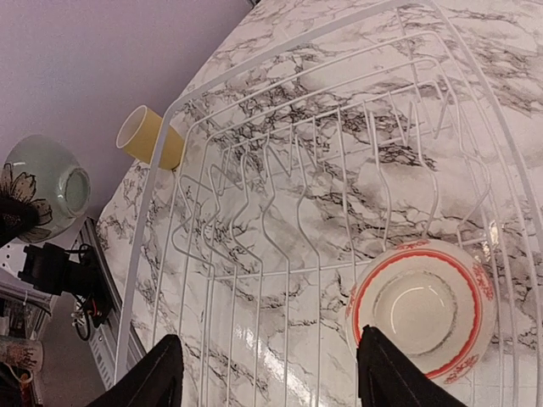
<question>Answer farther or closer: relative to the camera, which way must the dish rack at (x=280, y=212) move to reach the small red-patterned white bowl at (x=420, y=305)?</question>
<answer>closer</answer>
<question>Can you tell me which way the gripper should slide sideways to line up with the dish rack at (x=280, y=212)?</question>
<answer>right</answer>
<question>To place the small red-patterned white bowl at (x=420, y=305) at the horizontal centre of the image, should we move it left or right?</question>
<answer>left</answer>
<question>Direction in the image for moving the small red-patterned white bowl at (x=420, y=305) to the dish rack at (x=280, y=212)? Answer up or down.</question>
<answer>up</answer>
